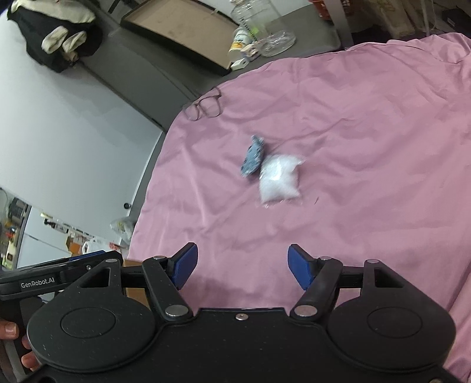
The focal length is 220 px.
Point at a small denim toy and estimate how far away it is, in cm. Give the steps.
Location: (254, 157)
Opposite edges: (248, 175), (261, 137)
Span in the image = sqrt((261 - 248)^2 + (175 - 137)^2) = 40 px
True span: about 6.1 cm
Depth = focal length * true span / span in the image = 220 * 6.1 / 40 = 33.5 cm
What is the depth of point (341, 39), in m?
0.456
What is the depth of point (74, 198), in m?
1.063
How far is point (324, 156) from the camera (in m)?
0.275
